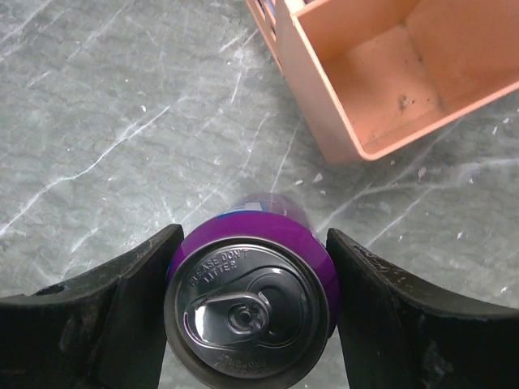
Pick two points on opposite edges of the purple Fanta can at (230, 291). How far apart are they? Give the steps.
Actual span ≈ 5.8 cm
Edge pixels: (167, 291), (338, 291)
Span in the image = 338 - 167 = 171 px
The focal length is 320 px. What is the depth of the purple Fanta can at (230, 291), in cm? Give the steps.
Distance = focal length · actual span / span in the image = 320 · 5.8 / 171 = 10.9 cm
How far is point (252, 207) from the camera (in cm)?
12.8
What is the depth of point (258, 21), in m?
0.20
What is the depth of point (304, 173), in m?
0.21
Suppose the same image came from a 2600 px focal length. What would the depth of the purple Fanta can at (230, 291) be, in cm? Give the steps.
Distance = focal length · actual span / span in the image = 2600 · 5.8 / 171 = 88.2 cm
